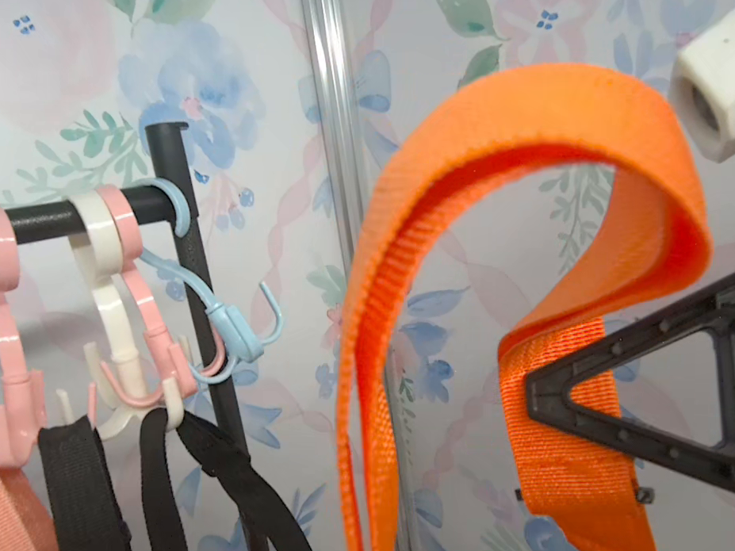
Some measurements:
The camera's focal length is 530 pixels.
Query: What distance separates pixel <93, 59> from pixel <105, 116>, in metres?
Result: Approximately 0.045 m.
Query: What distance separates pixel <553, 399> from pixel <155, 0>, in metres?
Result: Approximately 0.542 m.
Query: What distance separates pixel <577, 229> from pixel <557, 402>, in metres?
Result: Approximately 0.394 m.
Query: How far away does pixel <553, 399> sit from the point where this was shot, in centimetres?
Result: Approximately 17.9 cm.
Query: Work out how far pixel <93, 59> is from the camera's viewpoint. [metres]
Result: Approximately 0.517 m.
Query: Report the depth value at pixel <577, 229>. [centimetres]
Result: Approximately 53.6 cm.
